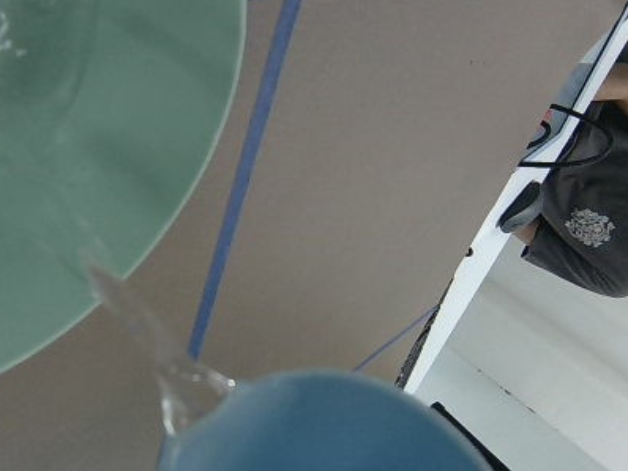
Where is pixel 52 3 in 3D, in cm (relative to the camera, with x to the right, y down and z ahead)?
(-5.6, -5.0, 15.4)

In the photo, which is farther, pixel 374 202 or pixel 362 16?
pixel 374 202

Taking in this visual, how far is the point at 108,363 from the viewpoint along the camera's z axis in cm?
29.2

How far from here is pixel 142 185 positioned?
17.1 centimetres

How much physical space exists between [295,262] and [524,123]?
0.273m

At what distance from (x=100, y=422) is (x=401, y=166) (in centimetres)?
21.8

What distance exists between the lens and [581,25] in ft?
1.754

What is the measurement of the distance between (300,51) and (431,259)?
0.372 m

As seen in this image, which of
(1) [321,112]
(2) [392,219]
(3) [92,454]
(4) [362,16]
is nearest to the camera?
(4) [362,16]

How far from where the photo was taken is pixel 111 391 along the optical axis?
0.308m

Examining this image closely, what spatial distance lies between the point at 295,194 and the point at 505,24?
17.1 centimetres

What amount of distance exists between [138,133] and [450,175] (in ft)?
1.201

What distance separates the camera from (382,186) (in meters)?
0.420

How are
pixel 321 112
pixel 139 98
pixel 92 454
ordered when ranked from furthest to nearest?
pixel 92 454, pixel 321 112, pixel 139 98

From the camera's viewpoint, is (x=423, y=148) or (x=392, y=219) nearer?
(x=423, y=148)

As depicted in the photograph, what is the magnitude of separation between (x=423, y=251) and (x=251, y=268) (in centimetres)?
25.6

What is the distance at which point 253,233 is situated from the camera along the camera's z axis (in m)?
0.325

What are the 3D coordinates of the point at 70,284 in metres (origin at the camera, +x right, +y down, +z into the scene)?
(-0.057, 0.012, 0.168)

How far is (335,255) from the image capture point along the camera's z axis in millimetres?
425

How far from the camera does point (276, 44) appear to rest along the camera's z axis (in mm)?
249

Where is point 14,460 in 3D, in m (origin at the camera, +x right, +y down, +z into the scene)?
(-0.119, 0.090, 0.281)

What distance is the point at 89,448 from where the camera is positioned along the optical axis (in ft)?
1.074
